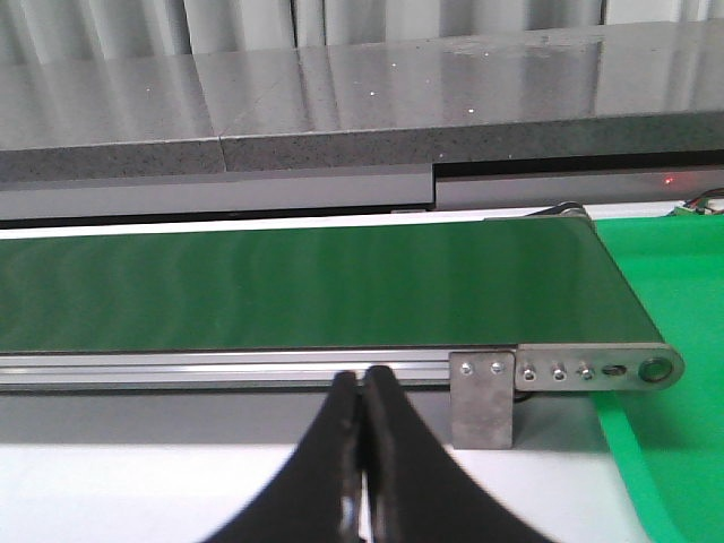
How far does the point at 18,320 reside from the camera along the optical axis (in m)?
0.355

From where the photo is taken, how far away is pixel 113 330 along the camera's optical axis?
1.103ft

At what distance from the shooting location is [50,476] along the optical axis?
335mm

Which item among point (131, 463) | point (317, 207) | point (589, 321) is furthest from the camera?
point (317, 207)

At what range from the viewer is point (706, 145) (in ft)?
1.796

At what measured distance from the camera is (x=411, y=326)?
316 mm

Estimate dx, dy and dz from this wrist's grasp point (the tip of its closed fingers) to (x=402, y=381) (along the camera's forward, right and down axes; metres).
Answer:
(0.195, 0.022, 0.037)

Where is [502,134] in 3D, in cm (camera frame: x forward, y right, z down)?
(55.9, 14.5, -12.4)

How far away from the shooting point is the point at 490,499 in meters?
0.069

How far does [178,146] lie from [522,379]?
446 mm

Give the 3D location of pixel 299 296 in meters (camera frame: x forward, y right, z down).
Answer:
(0.353, -0.038, 0.024)

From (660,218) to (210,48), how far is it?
1007mm

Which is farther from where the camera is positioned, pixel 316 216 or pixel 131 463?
pixel 316 216

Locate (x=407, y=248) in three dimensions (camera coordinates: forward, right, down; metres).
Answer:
(0.397, 0.035, -0.007)

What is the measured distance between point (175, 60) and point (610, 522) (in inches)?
42.87

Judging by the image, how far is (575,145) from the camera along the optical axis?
1.832 ft

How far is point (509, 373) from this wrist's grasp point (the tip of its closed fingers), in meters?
0.199

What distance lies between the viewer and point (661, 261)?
0.483 metres

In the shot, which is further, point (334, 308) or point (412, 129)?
point (412, 129)

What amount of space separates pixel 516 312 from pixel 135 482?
24.1cm

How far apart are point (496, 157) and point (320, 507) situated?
54.2 centimetres

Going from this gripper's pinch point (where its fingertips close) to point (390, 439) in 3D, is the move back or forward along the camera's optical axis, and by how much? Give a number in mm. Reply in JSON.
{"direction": "back", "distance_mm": 32}

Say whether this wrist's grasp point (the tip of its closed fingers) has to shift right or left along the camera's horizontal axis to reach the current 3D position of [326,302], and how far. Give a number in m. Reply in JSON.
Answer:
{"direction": "left", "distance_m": 0.023}

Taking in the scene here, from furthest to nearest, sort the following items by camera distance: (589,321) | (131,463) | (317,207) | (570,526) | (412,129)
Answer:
(317,207) > (412,129) > (131,463) > (589,321) > (570,526)

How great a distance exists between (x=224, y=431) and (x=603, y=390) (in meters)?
0.226

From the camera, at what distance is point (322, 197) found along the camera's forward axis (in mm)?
624

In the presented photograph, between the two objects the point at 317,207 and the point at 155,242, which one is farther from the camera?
the point at 317,207
